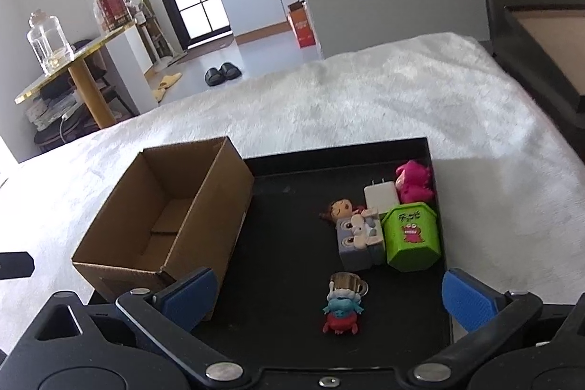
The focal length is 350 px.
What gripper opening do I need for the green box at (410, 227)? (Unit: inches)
About 2.0in.
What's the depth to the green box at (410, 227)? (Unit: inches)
The green box at (410, 227) sits about 12.5in away.
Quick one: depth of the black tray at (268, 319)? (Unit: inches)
It's roughly 12.9in from the lens.
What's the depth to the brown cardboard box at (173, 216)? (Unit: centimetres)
46.4cm or so.
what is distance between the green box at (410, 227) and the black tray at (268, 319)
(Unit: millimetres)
The distance is about 164mm.
